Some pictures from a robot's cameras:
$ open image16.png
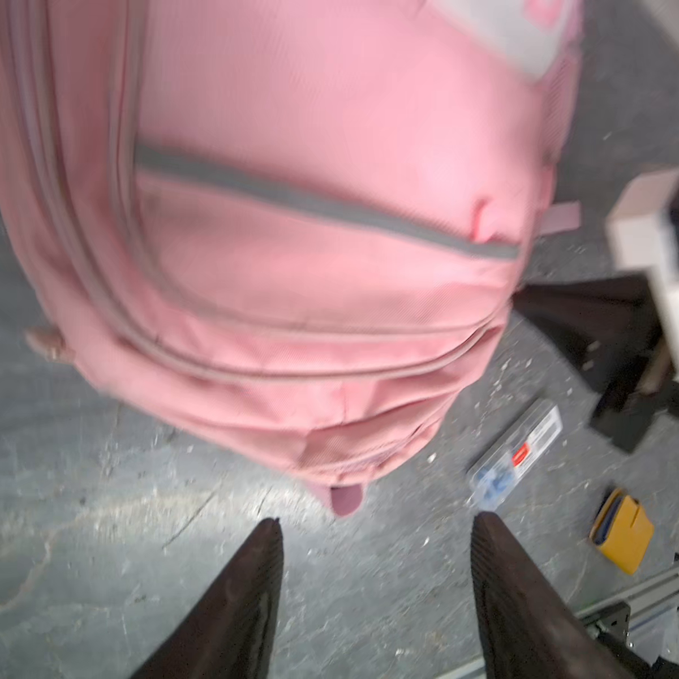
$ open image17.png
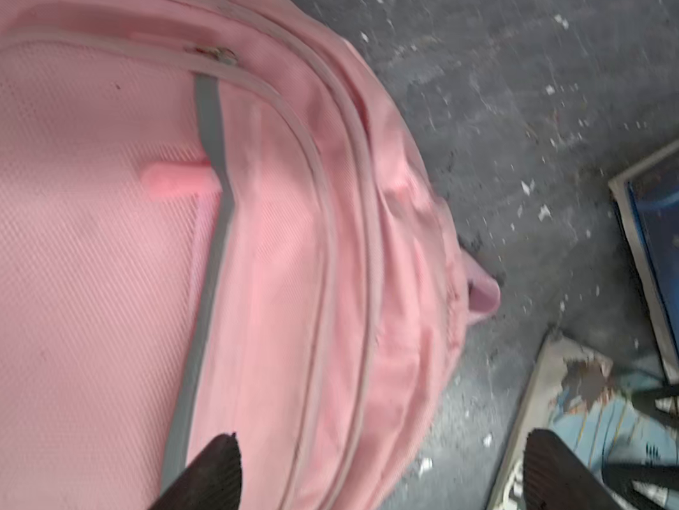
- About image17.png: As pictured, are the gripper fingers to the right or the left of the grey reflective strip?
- right
